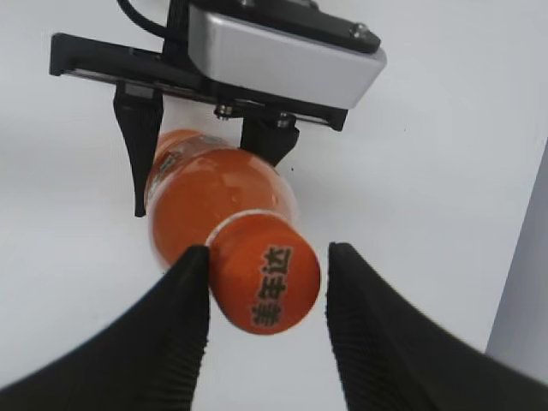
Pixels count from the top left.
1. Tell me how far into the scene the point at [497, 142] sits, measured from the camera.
16.7 in
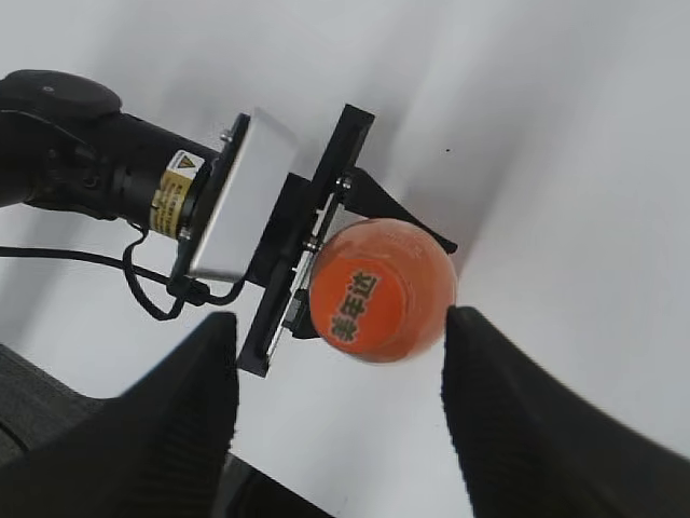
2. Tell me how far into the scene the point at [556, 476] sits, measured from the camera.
2.5 in
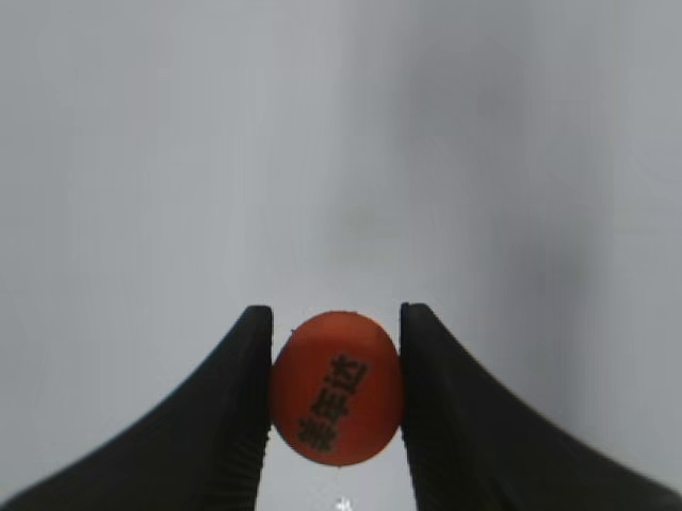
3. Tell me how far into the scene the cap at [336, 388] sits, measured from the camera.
4.2 in
